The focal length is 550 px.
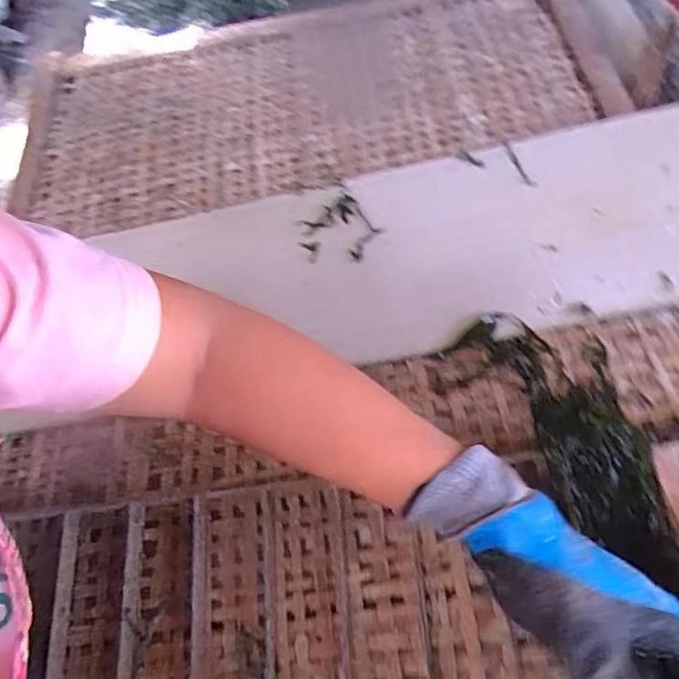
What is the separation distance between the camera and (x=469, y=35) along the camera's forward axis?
77.1 cm

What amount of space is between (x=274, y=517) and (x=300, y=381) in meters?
0.211

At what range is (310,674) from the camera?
41.5 cm

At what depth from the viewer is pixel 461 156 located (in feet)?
2.030

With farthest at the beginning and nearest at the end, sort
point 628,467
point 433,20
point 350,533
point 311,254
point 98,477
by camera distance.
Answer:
point 433,20 > point 311,254 > point 98,477 > point 350,533 > point 628,467

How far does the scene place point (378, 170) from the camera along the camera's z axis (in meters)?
0.647

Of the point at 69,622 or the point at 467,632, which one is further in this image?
the point at 69,622

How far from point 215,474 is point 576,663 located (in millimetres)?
341

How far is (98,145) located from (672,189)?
730mm

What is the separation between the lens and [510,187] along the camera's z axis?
1.911ft

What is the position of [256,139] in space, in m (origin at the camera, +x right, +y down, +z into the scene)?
(-0.103, -0.250, 0.690)

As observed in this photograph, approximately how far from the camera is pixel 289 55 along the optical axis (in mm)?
813

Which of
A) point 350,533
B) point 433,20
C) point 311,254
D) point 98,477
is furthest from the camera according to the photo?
point 433,20

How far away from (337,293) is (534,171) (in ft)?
0.839

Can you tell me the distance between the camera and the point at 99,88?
87.4 centimetres

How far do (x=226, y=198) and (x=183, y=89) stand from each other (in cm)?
25.7

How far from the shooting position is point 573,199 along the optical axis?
1.856ft

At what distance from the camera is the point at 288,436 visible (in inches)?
12.57

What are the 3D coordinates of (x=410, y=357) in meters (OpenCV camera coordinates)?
(0.069, 0.017, 0.524)

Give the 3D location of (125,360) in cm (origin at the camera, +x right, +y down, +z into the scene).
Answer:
(-10.2, 1.0, 26.6)

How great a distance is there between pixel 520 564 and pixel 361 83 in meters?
0.629

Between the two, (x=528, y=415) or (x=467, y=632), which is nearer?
(x=467, y=632)

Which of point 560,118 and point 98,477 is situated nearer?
point 98,477
